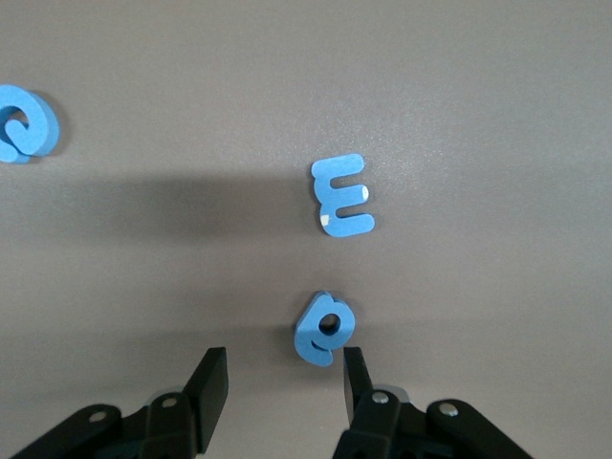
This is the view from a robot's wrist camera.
**Not the pixel distance, the real one: how far is pixel (143, 415) from pixel (574, 52)? Measure in centimetres.**
Around 23.2 cm

**Compute the depth of pixel (586, 400) in camera coordinates. Measure in centimetres.**
Around 19.2 cm

**How distant is pixel (586, 400) from pixel (347, 434)? Measure in centimetres.**
Around 17.4 cm

**How much distance separates the camera from pixel (143, 415)? Measure in centimetres.**
Around 11.6 cm

**Pixel (347, 434) vs pixel (188, 47): is the first one nearer the camera? Write 1 for yes and 0 for no.**
1

**I want to know how far pixel (232, 182) is from the camera. Measure in centimetres.**
Around 17.2 cm

**Find the depth of pixel (574, 52). Measure in centimetres.**
Around 17.1 cm

**What's the range from the camera to pixel (80, 42)? Measure in centimetres.**
Around 16.3 cm

